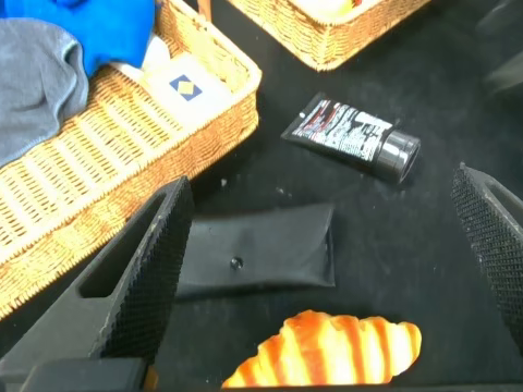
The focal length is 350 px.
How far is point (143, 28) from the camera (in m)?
0.34
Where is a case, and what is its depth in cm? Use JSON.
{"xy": [257, 253], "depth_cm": 28.2}
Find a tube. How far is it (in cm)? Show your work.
Location: (353, 136)
Edge pixels: (299, 115), (413, 161)
Size in the image = √((413 - 299)² + (161 - 115)²) = 123 px
Physical size ≈ 13.0 cm
Depth = focal length · physical size / size in the image = 350 · 13.0 / 123 = 37.0 cm
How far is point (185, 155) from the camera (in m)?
0.31
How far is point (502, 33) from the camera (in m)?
0.48
